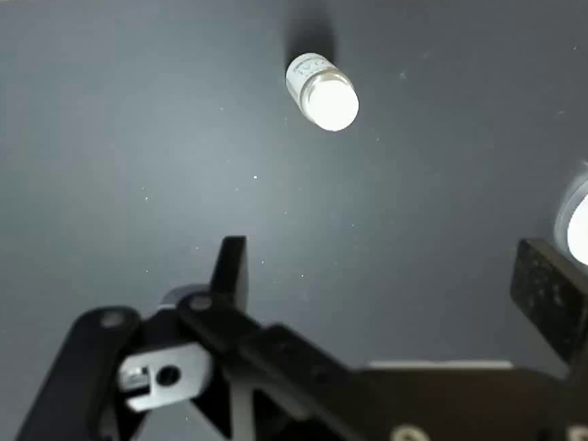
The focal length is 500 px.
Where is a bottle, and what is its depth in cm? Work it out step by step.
Position in the image: (319, 84)
Endpoints: (301, 112), (341, 72)
Size in pixels = √((341 − 301)² + (112 − 72)²) = 57 px
Actual size ≈ 4.8 cm
Depth = focal length × actual size ÷ size in pixels = 500 × 4.8 ÷ 57 = 42.1 cm
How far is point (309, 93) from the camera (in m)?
0.427
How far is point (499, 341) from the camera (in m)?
0.746
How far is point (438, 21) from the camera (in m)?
0.509
